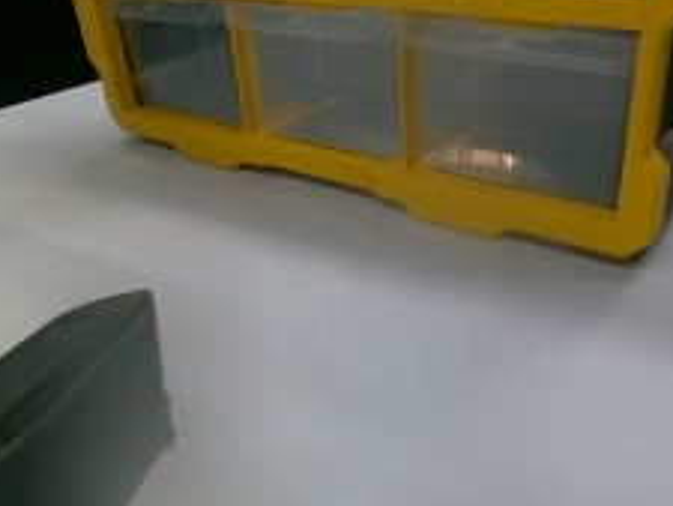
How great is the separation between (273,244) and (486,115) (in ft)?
0.422

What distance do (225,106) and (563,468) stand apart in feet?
1.059

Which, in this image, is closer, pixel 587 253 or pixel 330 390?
pixel 330 390

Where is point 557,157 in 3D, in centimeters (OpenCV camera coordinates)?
(10.8, -4.7, 30.8)

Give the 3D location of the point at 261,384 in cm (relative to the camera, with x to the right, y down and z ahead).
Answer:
(-2.8, 5.1, 25.5)

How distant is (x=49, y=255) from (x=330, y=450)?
213 millimetres

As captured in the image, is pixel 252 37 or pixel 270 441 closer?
pixel 270 441

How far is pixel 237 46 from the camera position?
40.3 centimetres

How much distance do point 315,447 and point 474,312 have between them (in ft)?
0.321

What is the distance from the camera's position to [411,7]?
309 mm

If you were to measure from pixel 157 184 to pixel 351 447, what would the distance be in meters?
0.269

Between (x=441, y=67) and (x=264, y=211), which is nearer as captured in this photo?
(x=441, y=67)

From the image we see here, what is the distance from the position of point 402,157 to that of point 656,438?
202 millimetres

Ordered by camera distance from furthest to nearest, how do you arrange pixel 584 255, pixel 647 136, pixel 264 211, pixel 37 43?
pixel 37 43 → pixel 264 211 → pixel 584 255 → pixel 647 136

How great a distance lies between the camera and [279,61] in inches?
15.46

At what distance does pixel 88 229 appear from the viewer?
38.5cm

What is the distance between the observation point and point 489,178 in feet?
1.101

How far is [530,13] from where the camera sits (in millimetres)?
274

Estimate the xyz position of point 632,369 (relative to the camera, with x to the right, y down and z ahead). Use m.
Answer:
(0.115, 0.045, 0.239)

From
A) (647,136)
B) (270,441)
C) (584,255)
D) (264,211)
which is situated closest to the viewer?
(270,441)

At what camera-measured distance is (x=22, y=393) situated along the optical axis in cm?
6.9

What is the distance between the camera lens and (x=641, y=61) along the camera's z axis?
0.832 feet

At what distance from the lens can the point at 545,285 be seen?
29.4cm
